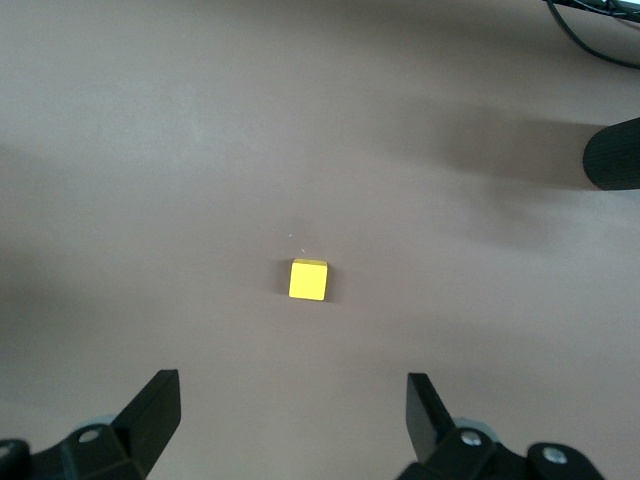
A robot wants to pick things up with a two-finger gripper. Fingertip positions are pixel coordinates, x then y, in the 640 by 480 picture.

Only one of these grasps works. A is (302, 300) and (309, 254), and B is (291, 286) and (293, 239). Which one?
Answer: A

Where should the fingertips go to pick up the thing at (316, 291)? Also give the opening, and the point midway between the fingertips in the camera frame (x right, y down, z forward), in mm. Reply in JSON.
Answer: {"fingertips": [[285, 274], [332, 280]], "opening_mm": 68, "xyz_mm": [-20, 52, 564]}

